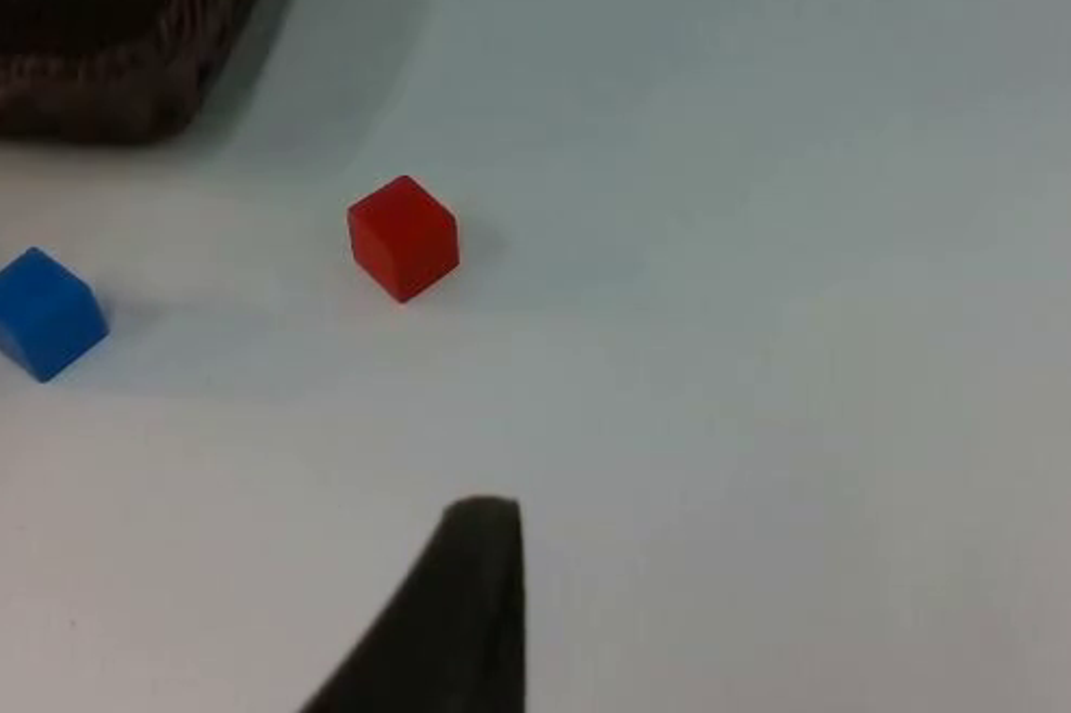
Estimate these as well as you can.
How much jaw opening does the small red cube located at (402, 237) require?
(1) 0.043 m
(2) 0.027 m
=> 1
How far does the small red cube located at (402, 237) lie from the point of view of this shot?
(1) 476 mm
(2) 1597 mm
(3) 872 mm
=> 1
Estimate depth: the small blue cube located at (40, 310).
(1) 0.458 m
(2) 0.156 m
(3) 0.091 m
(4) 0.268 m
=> 1
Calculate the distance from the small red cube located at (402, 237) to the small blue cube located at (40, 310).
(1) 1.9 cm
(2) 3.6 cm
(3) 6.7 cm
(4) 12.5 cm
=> 4
